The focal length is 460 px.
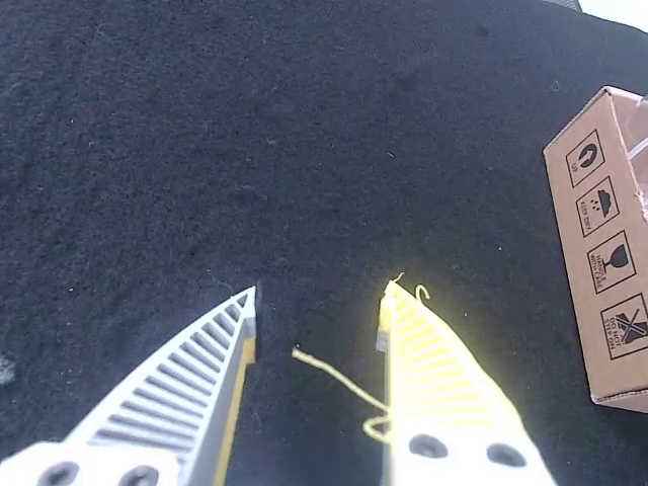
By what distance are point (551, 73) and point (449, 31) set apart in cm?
7.9

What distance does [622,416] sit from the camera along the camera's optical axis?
207 millimetres

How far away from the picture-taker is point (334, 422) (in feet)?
0.59

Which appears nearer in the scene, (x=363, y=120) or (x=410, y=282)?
(x=410, y=282)

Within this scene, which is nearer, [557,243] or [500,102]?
[557,243]

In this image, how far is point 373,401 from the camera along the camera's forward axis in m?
0.19

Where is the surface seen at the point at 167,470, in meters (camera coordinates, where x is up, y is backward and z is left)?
(-0.035, -0.070, 0.022)

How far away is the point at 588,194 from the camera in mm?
241

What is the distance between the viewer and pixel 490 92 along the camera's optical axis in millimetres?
304

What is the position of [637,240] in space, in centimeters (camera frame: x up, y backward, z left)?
(-0.2, -20.5, -14.4)

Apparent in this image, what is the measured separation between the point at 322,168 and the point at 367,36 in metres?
0.12

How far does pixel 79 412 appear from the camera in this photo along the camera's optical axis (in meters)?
0.16

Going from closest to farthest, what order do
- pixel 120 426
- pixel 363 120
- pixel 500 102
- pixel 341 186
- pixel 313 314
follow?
1. pixel 120 426
2. pixel 313 314
3. pixel 341 186
4. pixel 363 120
5. pixel 500 102

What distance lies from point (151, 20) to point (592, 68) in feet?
1.02

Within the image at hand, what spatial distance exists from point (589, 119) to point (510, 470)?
23.4 centimetres

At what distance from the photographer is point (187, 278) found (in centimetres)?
19.5

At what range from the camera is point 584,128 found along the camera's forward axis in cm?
25.2
